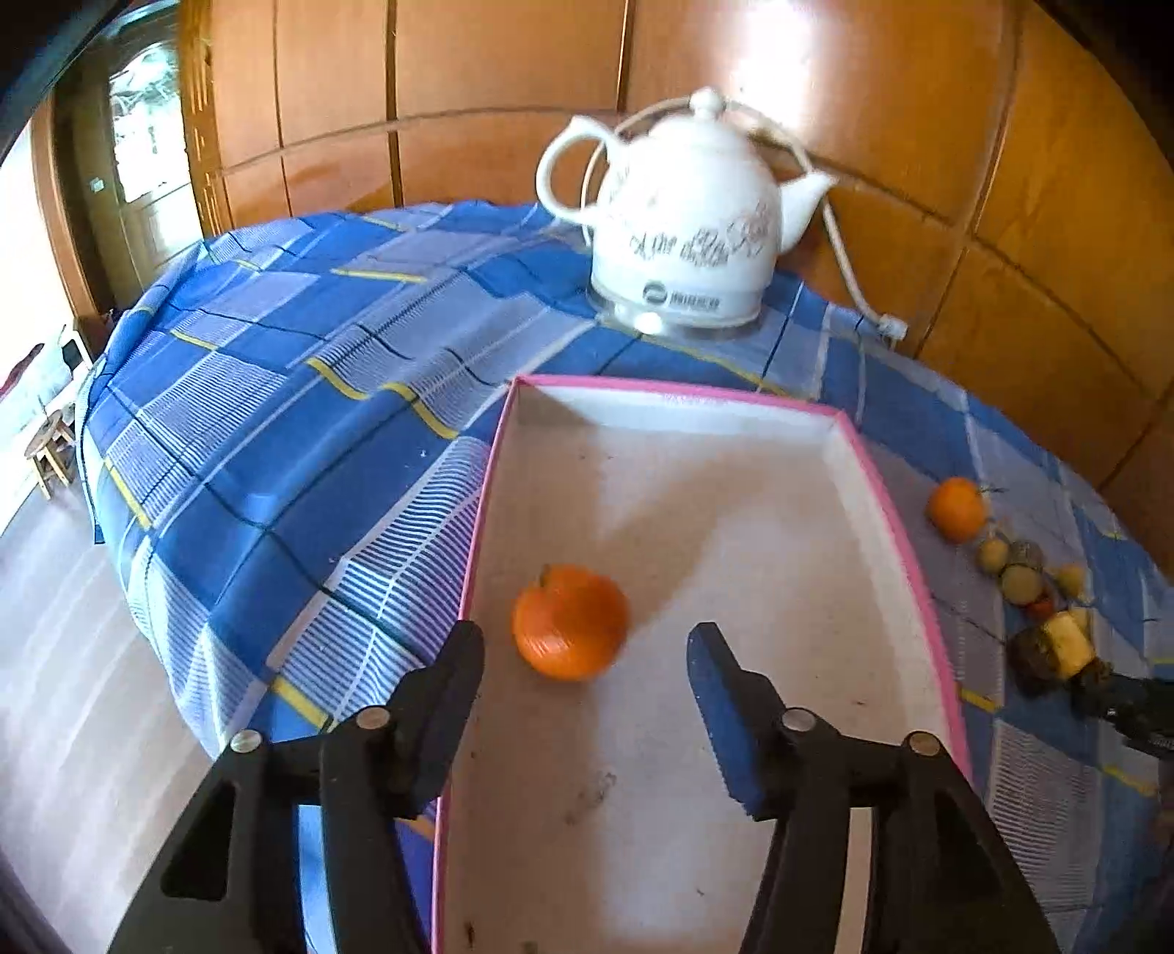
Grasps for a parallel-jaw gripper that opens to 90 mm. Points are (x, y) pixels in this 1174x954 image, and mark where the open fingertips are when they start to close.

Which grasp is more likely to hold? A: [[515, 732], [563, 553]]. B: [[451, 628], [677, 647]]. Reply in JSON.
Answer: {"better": "A", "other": "blocked"}

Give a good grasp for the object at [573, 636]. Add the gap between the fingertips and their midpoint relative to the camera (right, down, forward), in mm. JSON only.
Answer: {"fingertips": [[531, 749], [589, 547]], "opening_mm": 84, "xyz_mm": [-7, 46, 159]}

